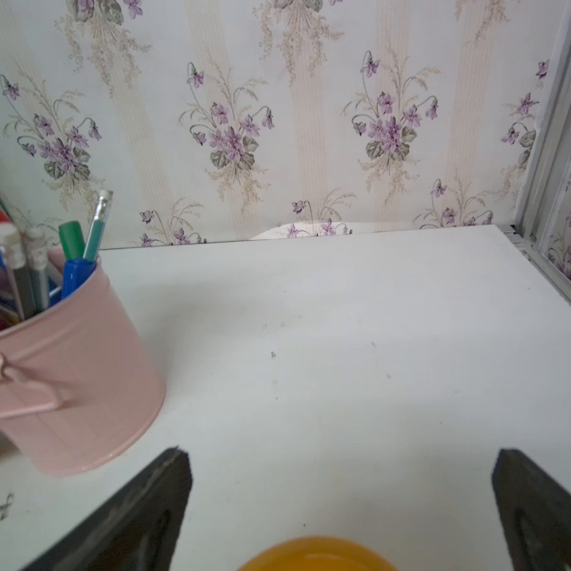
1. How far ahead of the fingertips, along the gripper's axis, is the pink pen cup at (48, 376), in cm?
around 7 cm
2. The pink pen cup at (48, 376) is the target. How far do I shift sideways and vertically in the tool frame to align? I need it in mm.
157 mm left, then 33 mm down
